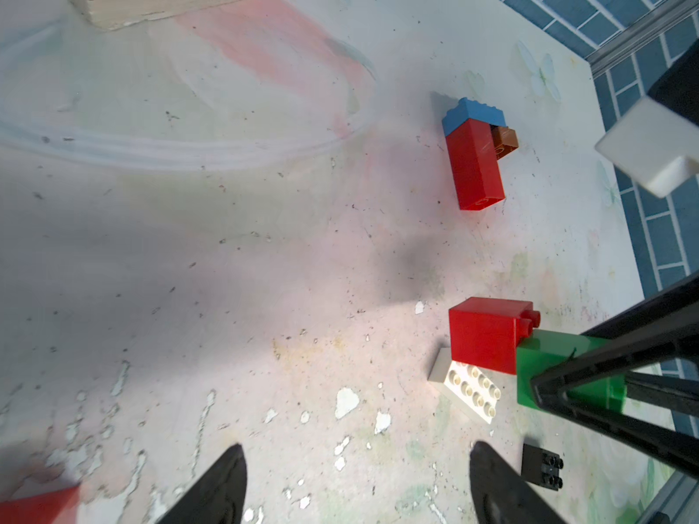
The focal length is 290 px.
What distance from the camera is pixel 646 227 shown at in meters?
0.553

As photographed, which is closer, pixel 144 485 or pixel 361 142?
pixel 144 485

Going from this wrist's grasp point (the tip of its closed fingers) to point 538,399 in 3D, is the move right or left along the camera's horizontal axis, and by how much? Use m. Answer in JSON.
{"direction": "right", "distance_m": 0.090}

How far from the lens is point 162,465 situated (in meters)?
0.150

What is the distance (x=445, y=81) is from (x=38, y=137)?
1.132 feet

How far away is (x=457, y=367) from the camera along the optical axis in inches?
9.29

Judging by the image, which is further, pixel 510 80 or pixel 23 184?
pixel 510 80

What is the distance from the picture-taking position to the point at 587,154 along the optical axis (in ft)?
1.628

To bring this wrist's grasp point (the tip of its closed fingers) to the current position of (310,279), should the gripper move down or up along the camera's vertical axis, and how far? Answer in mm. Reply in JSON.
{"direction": "up", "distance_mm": 43}

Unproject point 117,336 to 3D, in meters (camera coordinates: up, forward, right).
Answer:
(-0.036, 0.155, -0.120)

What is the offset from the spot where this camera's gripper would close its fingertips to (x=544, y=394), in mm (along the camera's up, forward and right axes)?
(-4, 45, 92)

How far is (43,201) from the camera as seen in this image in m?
0.154

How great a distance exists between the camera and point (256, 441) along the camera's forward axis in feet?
0.567

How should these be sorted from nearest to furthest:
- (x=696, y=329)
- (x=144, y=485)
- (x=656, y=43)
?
(x=696, y=329) < (x=144, y=485) < (x=656, y=43)

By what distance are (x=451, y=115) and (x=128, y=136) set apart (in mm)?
278

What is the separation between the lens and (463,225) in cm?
30.3

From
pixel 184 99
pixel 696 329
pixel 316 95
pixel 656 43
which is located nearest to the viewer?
pixel 696 329

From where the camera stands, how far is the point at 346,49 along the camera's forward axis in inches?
10.78

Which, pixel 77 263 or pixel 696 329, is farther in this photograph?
pixel 77 263

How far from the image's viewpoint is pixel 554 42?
51.2cm

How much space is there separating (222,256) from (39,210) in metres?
0.085

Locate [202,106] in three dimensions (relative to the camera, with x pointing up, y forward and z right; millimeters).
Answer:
(94, 202, -96)

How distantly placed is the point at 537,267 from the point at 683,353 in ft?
0.943

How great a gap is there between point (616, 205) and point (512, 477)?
25.36 inches

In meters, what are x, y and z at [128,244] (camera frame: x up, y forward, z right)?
(0.008, 0.166, -0.121)

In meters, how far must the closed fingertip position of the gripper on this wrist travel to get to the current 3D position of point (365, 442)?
0.130

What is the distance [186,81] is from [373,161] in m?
0.143
